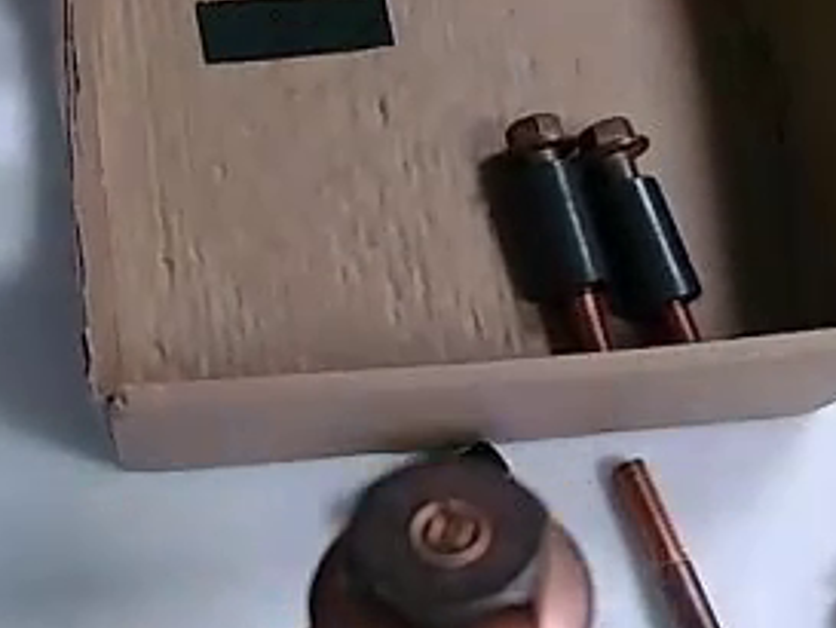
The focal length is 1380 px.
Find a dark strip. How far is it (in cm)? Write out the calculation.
Position in the image: (292, 26)
Endpoints: (201, 33), (387, 18)
Size in pixels = sqrt((387 - 201)**2 + (33 - 18)**2) = 187 px
Real size ~ 4.9 cm
Depth = focal length * real size / size in pixels = 1380 * 4.9 / 187 = 36.2 cm
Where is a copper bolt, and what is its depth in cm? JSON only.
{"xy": [687, 601], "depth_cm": 34.0}
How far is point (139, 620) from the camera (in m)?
0.319
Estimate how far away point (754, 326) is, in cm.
36.9
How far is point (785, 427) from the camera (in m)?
0.368
